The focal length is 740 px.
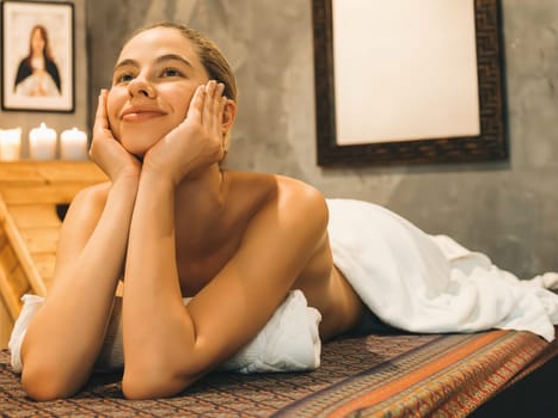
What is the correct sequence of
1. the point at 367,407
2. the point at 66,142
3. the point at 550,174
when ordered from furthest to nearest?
the point at 66,142 > the point at 550,174 > the point at 367,407

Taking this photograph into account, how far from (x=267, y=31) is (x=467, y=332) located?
6.45 ft

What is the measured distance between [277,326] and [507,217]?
1.69 meters

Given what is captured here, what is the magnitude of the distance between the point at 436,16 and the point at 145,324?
2.14 metres

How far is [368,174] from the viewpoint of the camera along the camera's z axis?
3.09 metres

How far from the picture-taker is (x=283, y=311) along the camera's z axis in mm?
1380

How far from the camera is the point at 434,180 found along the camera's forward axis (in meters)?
2.94

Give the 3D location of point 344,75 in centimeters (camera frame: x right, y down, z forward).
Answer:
(28, -56, 313)

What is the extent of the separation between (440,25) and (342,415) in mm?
2210

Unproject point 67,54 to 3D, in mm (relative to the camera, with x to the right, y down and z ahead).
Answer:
(-1048, -768, 3733)

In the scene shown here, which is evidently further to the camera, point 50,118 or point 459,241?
point 50,118

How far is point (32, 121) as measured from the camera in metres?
3.66

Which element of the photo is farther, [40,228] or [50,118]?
[50,118]

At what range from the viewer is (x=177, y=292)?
1253 mm

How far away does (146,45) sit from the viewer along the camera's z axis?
53.9 inches

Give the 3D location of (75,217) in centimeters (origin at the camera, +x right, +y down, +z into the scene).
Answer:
(-39, 2, 144)

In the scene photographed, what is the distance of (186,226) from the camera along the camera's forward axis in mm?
1434

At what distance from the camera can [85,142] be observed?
331 cm

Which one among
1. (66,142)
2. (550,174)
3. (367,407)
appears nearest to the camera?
(367,407)

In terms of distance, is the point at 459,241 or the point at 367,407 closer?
the point at 367,407

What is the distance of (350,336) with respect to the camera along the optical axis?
1870 mm

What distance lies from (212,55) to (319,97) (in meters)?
1.81

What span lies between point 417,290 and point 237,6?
6.44ft
